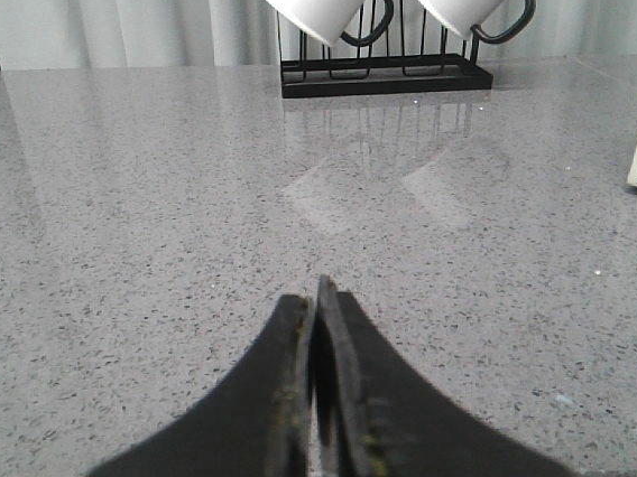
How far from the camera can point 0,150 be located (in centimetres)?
45.3

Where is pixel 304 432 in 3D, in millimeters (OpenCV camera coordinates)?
(-2, 27, 79)

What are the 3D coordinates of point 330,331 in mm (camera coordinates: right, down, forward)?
(2, 17, 102)

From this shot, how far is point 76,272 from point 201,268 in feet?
0.21

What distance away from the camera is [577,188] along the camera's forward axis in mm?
361

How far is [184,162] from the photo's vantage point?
0.42m

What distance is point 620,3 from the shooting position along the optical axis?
71.2cm

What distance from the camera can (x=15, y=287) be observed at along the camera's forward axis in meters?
0.28

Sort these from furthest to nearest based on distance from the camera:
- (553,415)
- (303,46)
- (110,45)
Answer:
(110,45) > (303,46) > (553,415)

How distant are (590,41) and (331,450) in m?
0.79

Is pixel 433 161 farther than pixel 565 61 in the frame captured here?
No

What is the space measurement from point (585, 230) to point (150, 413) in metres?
0.25

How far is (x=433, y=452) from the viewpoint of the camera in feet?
0.21

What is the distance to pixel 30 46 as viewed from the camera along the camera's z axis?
0.71 m

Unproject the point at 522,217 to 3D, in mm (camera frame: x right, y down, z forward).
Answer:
(120, -12, 328)

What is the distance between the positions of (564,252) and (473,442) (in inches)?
9.94

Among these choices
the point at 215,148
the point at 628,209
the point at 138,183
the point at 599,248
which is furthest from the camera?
the point at 215,148

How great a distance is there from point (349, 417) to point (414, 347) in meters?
0.16

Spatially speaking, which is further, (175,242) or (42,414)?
(175,242)

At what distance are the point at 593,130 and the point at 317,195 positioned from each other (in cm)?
25.9

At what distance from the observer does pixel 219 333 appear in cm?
24.1

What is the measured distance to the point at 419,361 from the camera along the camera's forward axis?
22.3cm

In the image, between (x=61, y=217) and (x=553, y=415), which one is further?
(x=61, y=217)
